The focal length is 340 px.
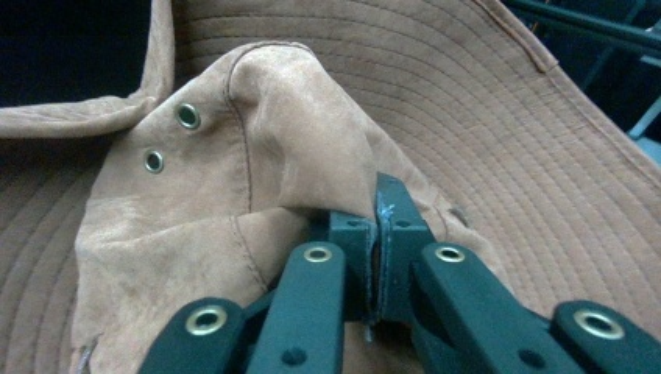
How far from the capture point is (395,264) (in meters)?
0.082

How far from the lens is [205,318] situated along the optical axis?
0.059 metres

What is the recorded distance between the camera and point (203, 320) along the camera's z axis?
0.195ft
